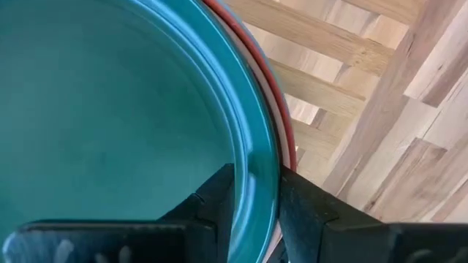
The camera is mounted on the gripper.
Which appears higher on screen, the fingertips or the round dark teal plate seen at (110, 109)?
the round dark teal plate seen at (110, 109)
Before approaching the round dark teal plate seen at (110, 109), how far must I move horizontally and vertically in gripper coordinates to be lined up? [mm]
74 mm left, 26 mm up
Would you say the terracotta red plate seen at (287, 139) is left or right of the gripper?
right
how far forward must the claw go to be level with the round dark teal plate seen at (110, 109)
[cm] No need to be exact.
2 cm
